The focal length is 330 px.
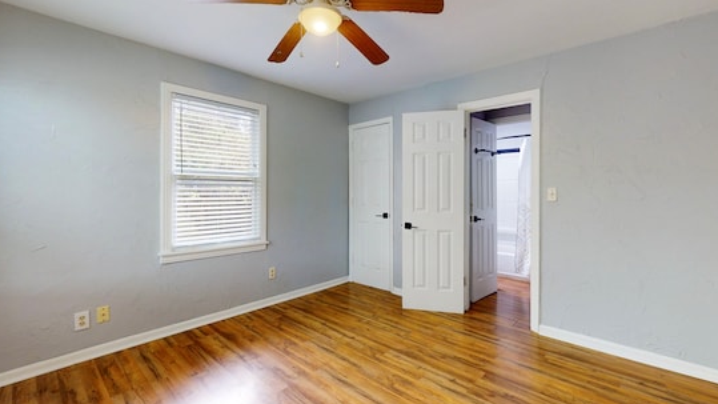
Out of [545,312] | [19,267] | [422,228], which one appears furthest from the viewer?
[422,228]

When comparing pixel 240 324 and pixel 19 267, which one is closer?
pixel 19 267

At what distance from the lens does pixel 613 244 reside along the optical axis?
2419 millimetres

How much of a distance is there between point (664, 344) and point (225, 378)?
2990 mm

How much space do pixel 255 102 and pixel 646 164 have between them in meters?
3.40

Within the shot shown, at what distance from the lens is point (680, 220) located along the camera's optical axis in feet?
7.07

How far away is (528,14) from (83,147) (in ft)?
10.5

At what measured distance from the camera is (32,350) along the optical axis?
2.25 metres

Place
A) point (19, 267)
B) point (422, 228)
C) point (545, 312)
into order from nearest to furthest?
point (19, 267)
point (545, 312)
point (422, 228)

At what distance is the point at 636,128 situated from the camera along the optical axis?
2293 mm

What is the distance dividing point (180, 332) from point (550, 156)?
138 inches

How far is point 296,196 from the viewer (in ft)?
12.4

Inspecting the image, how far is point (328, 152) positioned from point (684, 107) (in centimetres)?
326

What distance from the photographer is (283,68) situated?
3107 mm

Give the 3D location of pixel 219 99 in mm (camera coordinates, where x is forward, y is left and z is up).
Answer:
(3079, 1308, 969)

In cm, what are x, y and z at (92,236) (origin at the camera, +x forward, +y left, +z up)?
(245, 194, -25)

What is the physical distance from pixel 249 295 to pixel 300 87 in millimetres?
2298

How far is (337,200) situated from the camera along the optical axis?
4251 millimetres

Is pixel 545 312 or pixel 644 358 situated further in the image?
pixel 545 312

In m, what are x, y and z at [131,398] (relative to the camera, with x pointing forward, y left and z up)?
(2.01, 1.34, -1.15)

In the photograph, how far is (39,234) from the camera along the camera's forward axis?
2.24 m

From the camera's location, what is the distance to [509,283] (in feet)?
14.1
